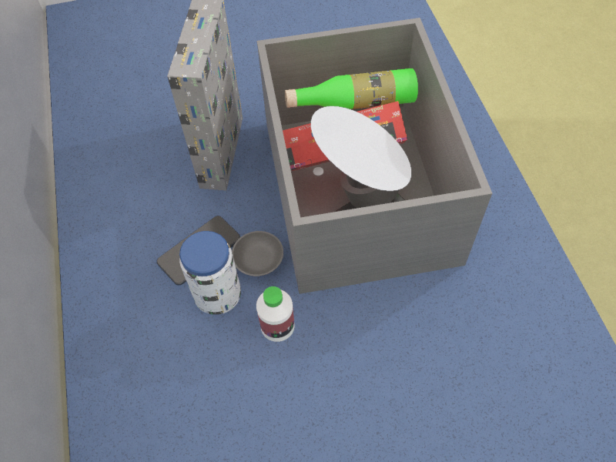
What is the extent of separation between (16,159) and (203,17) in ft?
1.309

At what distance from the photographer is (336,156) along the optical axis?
1028 mm

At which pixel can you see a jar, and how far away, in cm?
(210, 272), 96.9 cm

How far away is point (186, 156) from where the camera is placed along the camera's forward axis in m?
1.280

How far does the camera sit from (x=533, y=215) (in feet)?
3.884

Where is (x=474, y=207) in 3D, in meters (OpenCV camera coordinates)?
(0.254, -0.036, 0.970)

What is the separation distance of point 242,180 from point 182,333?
1.088ft

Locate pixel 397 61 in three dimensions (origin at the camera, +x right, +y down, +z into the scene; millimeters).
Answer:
(172, -326, 1220)

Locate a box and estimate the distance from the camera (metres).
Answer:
[207,92], 1.027 metres

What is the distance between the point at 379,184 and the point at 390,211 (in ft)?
0.317

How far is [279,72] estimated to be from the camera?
1.191 meters

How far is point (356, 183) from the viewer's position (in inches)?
47.82

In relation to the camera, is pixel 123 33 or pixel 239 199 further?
pixel 123 33

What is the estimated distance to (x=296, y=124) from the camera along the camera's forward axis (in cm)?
131.4

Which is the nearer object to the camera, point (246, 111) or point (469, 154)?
point (469, 154)

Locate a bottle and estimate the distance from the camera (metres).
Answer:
[276, 314], 0.990 metres

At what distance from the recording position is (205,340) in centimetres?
106.7

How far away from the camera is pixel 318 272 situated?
1.057 metres

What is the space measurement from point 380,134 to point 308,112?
23.2 centimetres

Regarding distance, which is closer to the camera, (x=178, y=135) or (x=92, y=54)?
(x=178, y=135)
